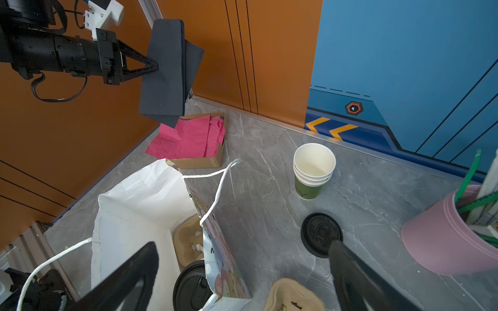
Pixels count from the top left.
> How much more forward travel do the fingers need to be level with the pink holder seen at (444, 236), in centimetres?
14.9 centimetres
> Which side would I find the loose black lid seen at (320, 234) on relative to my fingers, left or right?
right
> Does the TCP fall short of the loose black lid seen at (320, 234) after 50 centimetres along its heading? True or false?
false
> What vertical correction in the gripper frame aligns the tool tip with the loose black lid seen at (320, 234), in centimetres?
down by 24.6 centimetres
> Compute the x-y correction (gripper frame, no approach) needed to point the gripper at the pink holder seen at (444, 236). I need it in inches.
right by 13.6 inches, down by 6.7 inches
